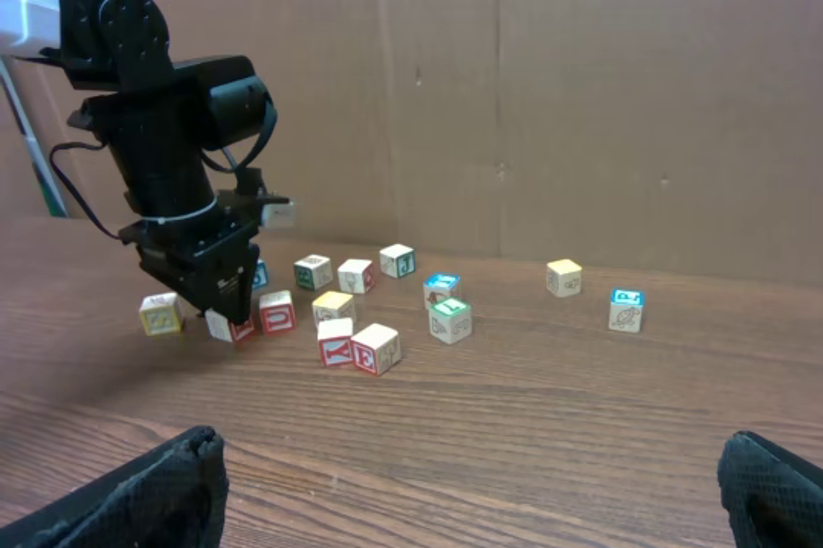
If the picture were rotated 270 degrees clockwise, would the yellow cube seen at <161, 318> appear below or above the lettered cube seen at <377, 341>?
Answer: Below.
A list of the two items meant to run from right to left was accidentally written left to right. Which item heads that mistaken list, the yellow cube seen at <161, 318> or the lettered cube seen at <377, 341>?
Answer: The yellow cube.
